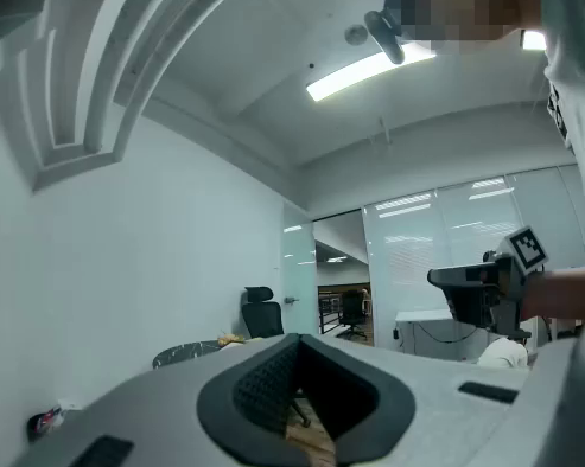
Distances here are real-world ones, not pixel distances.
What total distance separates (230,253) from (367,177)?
2399 mm

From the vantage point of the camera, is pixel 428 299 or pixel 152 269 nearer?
pixel 152 269

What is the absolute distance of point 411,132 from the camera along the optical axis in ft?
8.13

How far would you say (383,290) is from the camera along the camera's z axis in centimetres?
223.8

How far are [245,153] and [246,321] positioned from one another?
7.014 ft

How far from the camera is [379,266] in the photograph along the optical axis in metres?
2.37

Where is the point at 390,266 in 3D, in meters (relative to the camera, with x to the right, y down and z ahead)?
(1.381, 0.441, 2.279)

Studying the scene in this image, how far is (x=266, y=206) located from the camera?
7.638ft

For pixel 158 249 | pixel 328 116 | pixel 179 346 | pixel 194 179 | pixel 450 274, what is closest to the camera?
pixel 450 274

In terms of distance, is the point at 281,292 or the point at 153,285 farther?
the point at 281,292

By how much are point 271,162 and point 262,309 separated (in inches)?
87.48

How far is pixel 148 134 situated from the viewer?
1.21 m

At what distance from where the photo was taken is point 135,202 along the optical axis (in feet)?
3.55

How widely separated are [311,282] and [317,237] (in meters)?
1.21

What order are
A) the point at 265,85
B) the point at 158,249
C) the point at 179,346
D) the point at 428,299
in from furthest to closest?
the point at 428,299, the point at 265,85, the point at 158,249, the point at 179,346

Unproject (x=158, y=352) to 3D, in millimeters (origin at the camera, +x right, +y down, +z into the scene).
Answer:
(-967, 822, 942)

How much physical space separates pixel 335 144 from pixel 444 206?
6.467ft

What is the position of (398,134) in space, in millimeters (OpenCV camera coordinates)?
(1760, -1719, 2598)

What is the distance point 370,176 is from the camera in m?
2.74

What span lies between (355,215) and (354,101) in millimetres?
1842

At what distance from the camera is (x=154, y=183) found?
1.23 meters

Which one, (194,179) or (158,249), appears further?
(194,179)

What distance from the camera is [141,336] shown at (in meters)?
0.90
